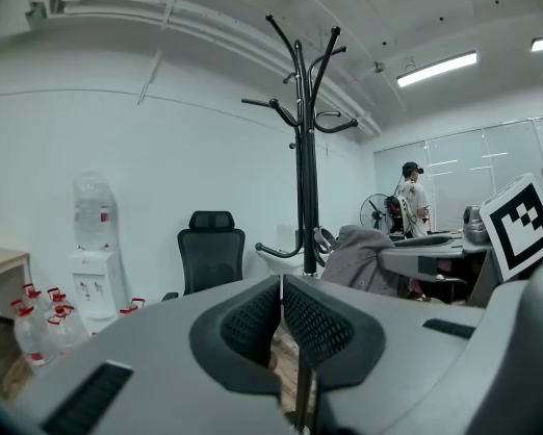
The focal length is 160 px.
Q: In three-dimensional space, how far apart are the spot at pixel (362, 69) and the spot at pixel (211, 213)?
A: 3.7 m
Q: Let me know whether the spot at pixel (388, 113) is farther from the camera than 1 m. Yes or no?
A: yes
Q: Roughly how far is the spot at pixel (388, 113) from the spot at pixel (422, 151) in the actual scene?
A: 1.2 m
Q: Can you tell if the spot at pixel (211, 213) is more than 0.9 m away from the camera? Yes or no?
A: yes
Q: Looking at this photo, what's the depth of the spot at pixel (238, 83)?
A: 1.5 m
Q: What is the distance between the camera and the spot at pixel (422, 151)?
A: 2.2 m
